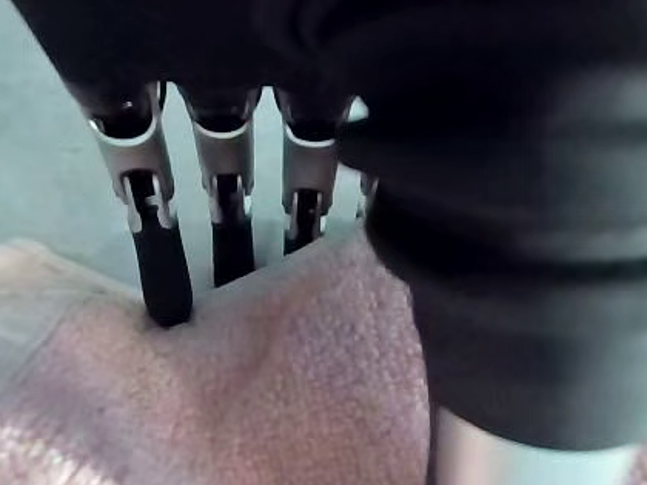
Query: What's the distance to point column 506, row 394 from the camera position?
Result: 66mm
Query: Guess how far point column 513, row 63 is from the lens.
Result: 51mm
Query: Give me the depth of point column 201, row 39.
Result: 73mm
